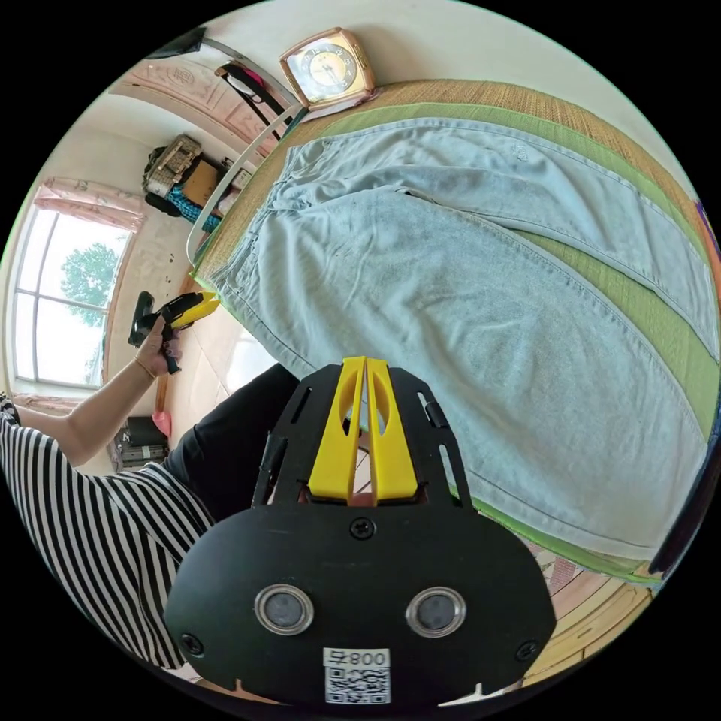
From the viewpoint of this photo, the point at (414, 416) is 8.1 centimeters away.
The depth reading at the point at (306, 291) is 22.7 centimeters.
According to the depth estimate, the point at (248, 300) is 28.0 centimeters from the camera.
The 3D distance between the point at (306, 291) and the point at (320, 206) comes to 13.5 centimeters.
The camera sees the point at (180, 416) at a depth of 134.3 centimeters.
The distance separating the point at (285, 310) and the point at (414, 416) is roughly 21.1 centimeters.
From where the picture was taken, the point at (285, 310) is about 23.7 centimeters away.
